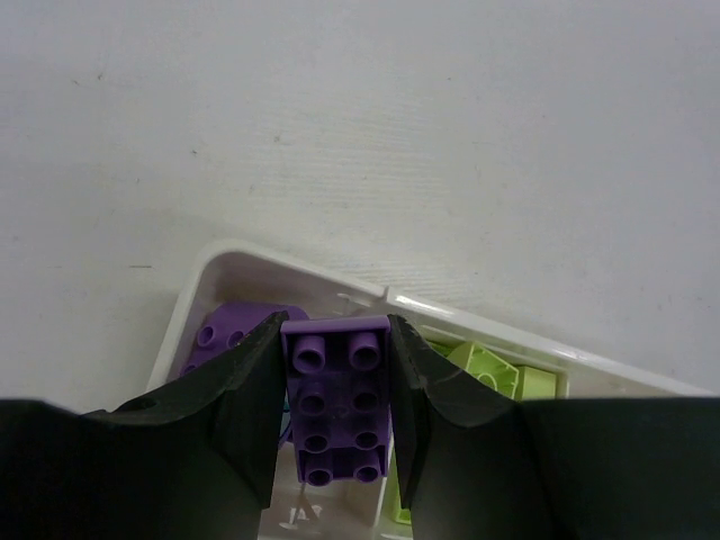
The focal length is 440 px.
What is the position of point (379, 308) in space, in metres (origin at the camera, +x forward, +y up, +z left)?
(0.181, -0.013, -0.007)

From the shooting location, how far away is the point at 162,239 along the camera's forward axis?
20.9cm

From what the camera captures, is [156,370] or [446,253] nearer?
[156,370]

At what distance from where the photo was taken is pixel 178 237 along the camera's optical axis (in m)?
0.212

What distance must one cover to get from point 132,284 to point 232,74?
126 mm

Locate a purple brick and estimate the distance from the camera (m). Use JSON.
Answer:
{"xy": [339, 406], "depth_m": 0.139}

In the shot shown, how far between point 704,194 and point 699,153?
0.037 meters

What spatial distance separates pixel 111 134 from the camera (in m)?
0.212

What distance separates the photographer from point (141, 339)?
0.197 meters

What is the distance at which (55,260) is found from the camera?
19.3 cm

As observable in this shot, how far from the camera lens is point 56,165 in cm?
20.1

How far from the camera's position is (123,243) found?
0.667 ft

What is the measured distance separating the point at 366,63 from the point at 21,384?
0.244 m

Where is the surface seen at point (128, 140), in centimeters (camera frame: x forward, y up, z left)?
(21.4, 6.7, 11.5)

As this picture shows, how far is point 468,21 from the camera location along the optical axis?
0.307 m

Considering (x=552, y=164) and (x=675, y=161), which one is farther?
(x=675, y=161)

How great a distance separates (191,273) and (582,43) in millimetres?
351

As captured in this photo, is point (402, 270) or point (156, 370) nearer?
point (156, 370)
